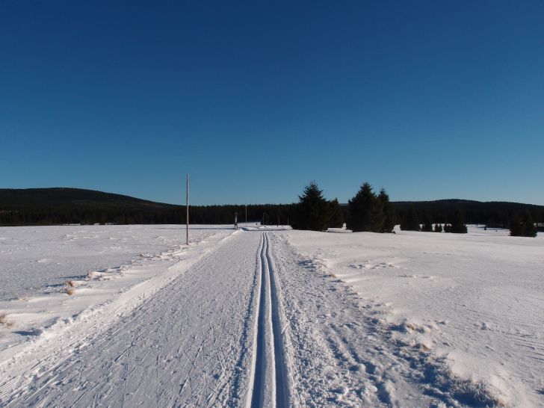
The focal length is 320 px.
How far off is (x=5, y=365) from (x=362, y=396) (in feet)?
14.4

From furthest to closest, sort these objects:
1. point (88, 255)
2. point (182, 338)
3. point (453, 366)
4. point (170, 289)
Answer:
point (88, 255), point (170, 289), point (182, 338), point (453, 366)

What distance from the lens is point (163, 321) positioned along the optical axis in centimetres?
580

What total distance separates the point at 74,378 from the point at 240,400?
2.03 metres

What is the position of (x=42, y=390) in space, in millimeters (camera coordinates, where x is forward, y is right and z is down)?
(3500, -2479, 2018)

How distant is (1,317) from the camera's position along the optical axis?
233 inches

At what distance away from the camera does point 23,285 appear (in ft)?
30.9

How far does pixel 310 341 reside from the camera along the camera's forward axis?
189 inches

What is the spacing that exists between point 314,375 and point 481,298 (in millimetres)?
6008

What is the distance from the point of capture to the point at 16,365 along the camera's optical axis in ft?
13.5

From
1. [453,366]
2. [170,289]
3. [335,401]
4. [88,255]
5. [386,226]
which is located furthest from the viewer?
[386,226]

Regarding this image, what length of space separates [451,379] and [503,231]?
9354 centimetres

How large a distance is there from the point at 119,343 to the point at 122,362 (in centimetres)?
72

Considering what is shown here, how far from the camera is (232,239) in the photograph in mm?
28141

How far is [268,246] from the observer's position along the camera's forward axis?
20.6 m

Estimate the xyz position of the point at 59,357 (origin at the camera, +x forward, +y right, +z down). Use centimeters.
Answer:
(437, -287, 207)

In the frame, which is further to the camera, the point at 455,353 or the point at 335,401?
the point at 455,353

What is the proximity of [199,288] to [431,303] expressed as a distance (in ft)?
18.6

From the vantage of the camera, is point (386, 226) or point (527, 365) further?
point (386, 226)

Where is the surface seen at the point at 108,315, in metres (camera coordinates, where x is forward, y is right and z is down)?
(6.29, -3.18, 2.17)

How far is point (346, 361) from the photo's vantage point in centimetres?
417

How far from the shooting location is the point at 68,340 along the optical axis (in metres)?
5.00

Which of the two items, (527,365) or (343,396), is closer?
(343,396)
